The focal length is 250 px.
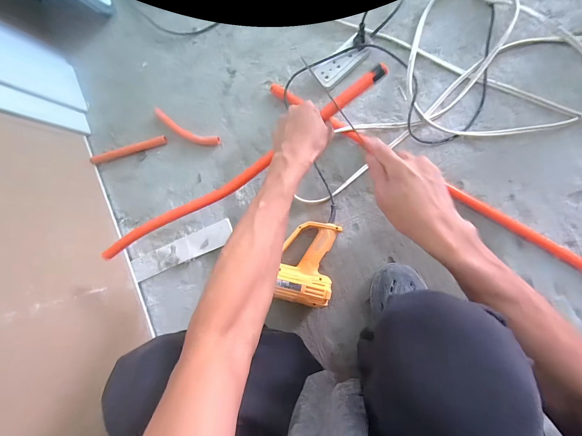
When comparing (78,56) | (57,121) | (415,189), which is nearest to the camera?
(415,189)

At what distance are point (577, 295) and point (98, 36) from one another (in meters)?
1.442

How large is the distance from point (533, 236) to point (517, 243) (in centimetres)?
3.0

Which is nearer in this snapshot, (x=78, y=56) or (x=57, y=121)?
(x=57, y=121)

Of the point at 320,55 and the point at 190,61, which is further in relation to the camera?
the point at 190,61

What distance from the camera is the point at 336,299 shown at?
60.5 cm

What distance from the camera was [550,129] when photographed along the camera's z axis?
21.93 inches

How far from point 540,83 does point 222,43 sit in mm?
800

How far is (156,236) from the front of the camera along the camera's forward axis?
0.700 m

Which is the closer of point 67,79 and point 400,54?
point 400,54

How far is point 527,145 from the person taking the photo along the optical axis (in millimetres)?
568

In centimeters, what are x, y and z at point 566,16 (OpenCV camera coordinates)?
(63.8, -46.7, 58.2)

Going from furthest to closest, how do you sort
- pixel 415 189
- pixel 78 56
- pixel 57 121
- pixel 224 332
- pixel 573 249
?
1. pixel 78 56
2. pixel 57 121
3. pixel 573 249
4. pixel 415 189
5. pixel 224 332

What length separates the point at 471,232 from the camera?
27.8 centimetres

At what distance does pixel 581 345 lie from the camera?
0.247m

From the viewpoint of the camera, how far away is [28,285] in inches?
18.84

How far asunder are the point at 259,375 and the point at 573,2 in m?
1.020

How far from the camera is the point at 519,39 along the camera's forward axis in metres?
0.608

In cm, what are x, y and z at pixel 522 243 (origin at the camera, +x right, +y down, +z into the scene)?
(51.6, 5.8, 55.9)

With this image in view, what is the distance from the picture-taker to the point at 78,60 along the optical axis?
2.573 ft

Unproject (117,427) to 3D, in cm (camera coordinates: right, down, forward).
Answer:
(-16.2, 19.6, 23.5)

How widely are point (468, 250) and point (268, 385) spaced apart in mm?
271

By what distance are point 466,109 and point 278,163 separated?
534 mm
